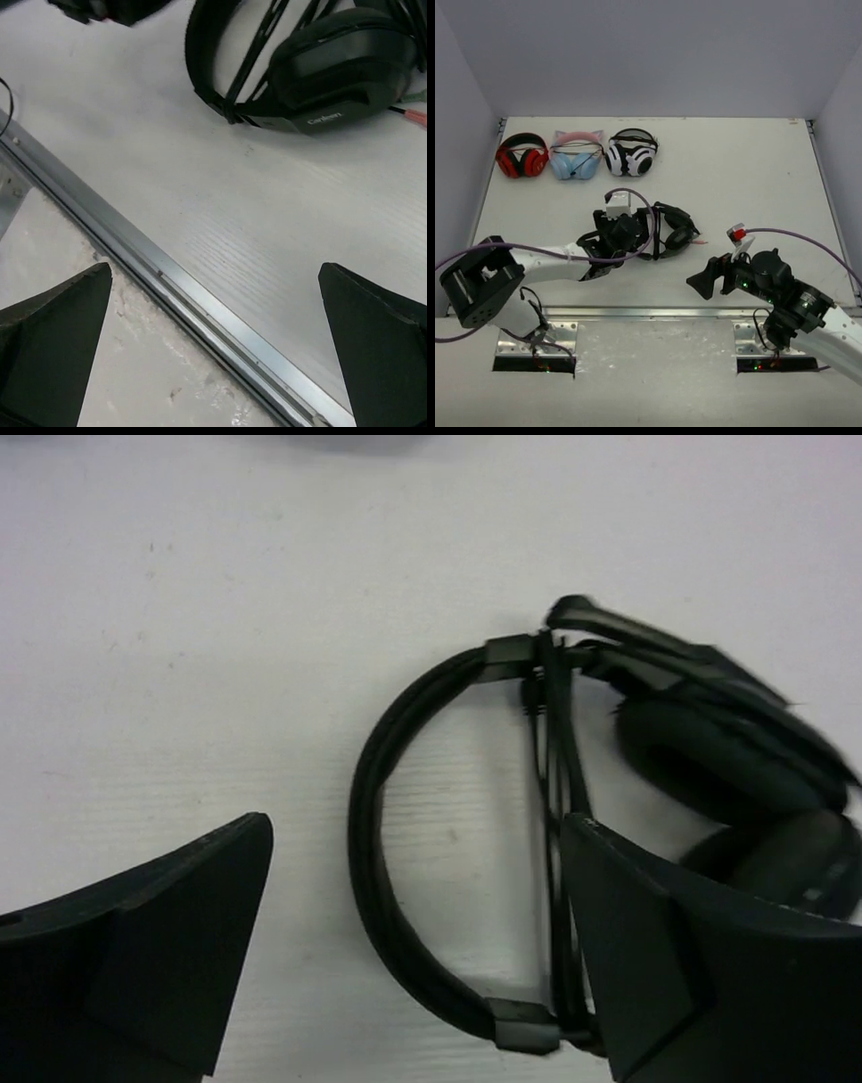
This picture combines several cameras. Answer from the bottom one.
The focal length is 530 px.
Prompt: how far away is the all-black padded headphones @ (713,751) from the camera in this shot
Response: ~19.3 cm

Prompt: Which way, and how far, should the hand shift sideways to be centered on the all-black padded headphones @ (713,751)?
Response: 10.9 cm to the right

